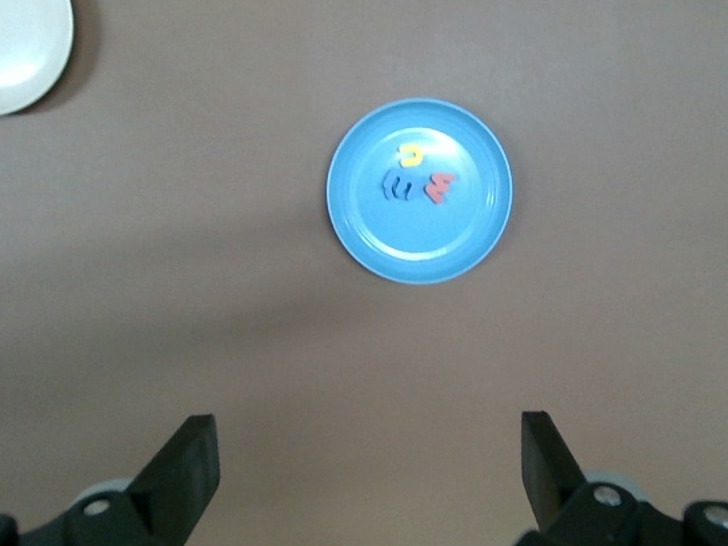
Measured from the fingertips in the gripper frame, the blue plate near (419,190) lies 0.030 m right, 0.058 m up and 0.413 m forward.
